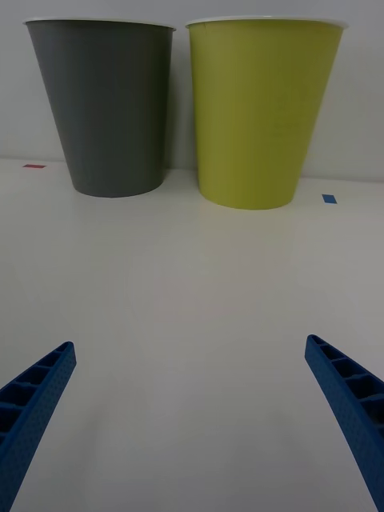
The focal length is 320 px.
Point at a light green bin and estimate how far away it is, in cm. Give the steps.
Pixel: (261, 113)
Edge pixels: (266, 18), (266, 209)
Span in pixels = 209 - 18 = 191 px
Real span ≈ 23.2 cm
Depth = focal length · real span / span in pixels = 320 · 23.2 / 191 = 38.9 cm
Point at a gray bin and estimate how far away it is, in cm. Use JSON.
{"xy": [108, 105], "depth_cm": 41.8}
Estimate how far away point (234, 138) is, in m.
0.418
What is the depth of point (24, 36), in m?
0.531
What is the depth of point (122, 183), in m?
0.491
